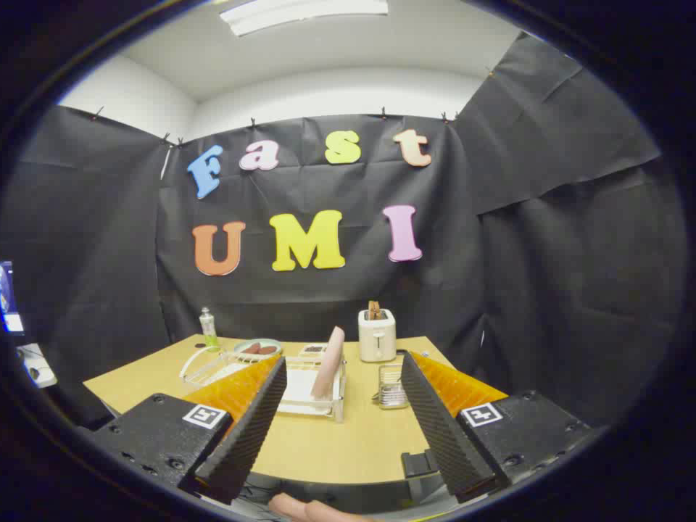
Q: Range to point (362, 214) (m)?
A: 1.113
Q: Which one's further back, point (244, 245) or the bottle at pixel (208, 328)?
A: point (244, 245)
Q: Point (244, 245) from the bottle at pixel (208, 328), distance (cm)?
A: 48.8
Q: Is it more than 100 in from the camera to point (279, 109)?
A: no
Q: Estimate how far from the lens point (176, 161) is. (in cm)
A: 104.3
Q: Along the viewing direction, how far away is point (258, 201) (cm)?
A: 107.9
